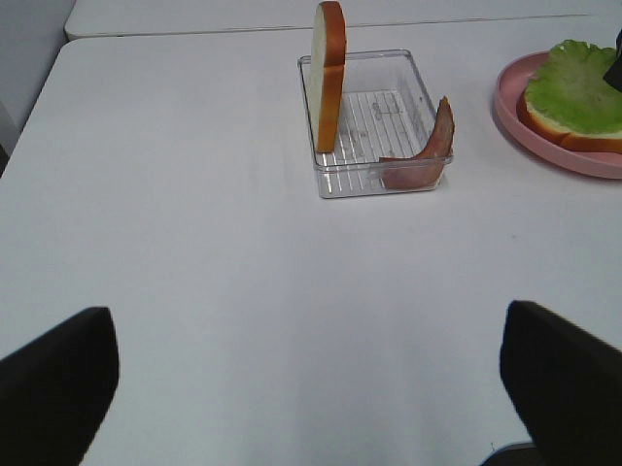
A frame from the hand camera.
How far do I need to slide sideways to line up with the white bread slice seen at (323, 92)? Roughly 1.9 centimetres to the right for the white bread slice seen at (323, 92).
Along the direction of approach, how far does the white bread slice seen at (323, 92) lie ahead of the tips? I'd say 37.8 centimetres.
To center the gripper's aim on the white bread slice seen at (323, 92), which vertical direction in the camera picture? Up from the camera's view.
